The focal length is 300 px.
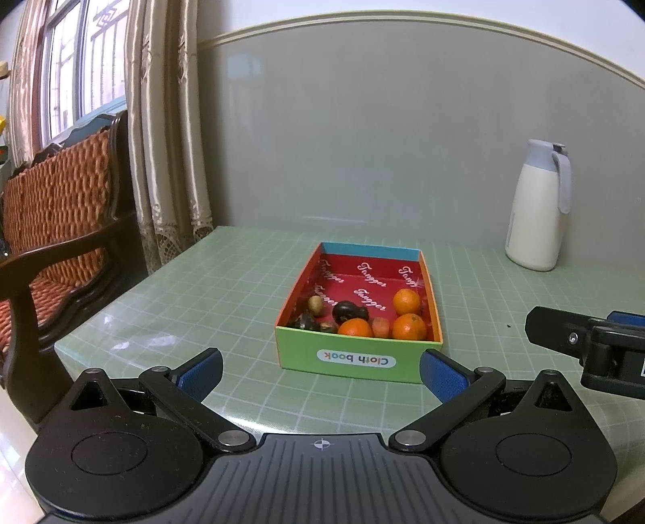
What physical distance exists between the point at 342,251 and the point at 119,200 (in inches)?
27.14

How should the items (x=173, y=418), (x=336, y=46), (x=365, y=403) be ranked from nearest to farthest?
1. (x=173, y=418)
2. (x=365, y=403)
3. (x=336, y=46)

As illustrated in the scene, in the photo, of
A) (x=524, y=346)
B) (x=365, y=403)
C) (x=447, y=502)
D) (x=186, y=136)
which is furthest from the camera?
(x=186, y=136)

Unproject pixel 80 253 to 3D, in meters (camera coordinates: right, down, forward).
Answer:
(-0.596, -0.064, 0.563)

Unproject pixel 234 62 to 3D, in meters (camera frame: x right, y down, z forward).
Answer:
(-0.232, -0.569, 0.614)

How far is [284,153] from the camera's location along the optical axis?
2.287ft

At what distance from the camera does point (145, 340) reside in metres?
0.347

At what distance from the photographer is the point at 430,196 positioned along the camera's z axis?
2.112 feet

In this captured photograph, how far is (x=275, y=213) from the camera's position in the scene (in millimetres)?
774

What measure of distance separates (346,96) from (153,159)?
1.614 feet

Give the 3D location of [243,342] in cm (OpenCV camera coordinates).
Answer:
(-9.7, 7.7, 35.5)

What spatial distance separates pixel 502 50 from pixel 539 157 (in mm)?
279

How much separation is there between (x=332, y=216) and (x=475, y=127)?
0.411m

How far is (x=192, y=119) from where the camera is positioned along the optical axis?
2.100 feet

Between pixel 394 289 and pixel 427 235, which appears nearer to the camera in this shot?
pixel 394 289

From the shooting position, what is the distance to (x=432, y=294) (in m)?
0.347

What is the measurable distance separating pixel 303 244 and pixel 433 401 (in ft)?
1.457

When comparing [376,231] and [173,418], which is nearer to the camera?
[173,418]

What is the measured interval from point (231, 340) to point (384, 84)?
0.605 metres

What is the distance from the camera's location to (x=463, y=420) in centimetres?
6.6

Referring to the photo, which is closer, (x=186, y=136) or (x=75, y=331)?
(x=75, y=331)

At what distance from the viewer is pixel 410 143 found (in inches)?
23.84

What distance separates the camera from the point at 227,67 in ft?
2.052
